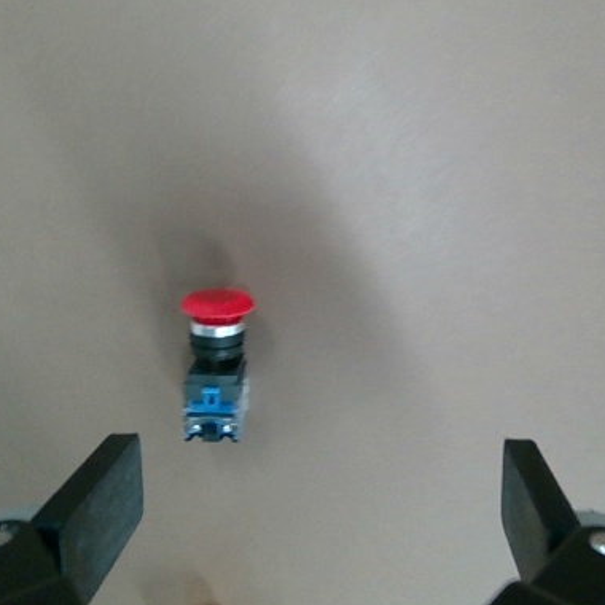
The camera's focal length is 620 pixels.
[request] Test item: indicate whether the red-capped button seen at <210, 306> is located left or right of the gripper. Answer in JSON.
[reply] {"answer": "left"}
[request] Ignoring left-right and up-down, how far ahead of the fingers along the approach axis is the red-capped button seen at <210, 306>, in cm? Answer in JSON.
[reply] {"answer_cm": 15.3}
